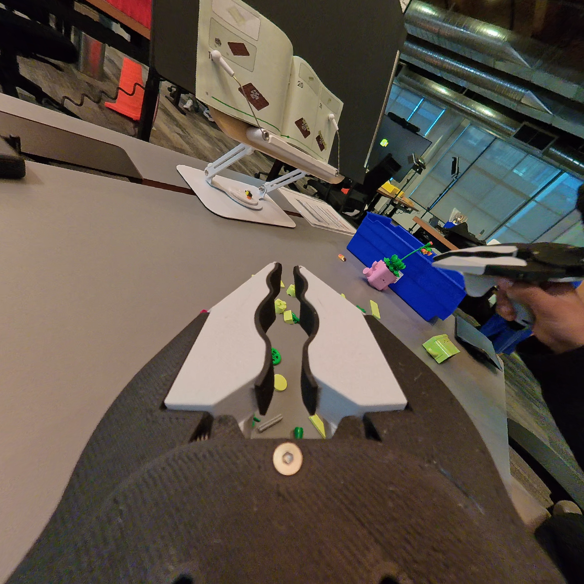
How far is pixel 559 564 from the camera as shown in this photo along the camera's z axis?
0.801ft

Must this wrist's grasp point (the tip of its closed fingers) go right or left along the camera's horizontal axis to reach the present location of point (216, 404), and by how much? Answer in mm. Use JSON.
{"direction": "left", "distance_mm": 20}

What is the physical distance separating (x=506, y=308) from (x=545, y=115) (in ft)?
18.982

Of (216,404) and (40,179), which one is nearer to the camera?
(216,404)

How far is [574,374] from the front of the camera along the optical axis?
0.968 feet

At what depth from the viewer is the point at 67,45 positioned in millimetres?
1314

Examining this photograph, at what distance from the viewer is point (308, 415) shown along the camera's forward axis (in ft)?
0.723

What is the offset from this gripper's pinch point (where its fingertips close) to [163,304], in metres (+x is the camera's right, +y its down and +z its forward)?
(-0.118, 0.026, 0.071)

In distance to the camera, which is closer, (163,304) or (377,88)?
(163,304)

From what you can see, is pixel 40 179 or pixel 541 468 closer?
pixel 40 179

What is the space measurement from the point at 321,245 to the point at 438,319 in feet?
1.169

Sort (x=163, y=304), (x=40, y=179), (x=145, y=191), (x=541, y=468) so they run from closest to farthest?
(x=163, y=304) → (x=40, y=179) → (x=145, y=191) → (x=541, y=468)

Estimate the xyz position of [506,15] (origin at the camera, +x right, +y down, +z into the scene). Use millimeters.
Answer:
(3081, -3976, 3518)

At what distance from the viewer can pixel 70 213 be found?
243mm

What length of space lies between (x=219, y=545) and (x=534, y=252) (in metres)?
0.435

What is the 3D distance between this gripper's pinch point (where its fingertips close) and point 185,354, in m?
0.089

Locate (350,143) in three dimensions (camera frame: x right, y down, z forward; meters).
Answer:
(0.117, -0.298, 0.492)

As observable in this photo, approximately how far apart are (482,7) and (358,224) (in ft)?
12.971

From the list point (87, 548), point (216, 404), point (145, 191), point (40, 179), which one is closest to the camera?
point (87, 548)

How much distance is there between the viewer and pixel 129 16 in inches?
41.17

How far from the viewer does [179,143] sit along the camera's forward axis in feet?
8.431

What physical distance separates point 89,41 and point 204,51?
3792 millimetres

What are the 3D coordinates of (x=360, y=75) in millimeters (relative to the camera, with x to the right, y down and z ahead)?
(122, -387, 439)

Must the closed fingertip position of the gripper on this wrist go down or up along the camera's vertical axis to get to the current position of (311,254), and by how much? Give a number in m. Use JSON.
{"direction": "up", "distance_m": 0.062}

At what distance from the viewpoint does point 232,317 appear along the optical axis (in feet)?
0.308

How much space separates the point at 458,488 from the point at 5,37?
2.164m

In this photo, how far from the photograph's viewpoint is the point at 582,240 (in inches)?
187.88
